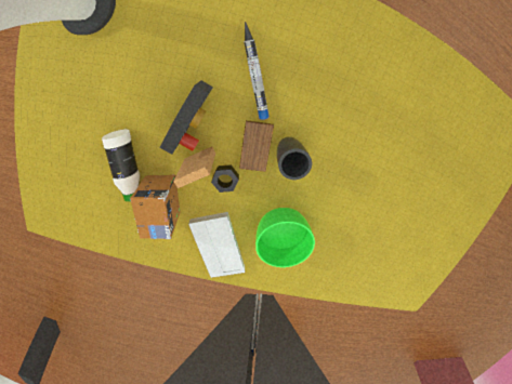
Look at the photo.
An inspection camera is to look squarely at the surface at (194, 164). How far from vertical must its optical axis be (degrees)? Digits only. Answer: 90
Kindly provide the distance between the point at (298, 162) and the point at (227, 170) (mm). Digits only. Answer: 108
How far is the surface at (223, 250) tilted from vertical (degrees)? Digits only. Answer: 90
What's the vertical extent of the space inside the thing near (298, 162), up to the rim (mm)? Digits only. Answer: 66
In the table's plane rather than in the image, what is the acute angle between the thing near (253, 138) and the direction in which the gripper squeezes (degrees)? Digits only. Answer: 80
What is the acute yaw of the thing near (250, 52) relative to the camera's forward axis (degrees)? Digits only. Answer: 8
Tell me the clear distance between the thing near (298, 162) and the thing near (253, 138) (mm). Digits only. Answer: 11
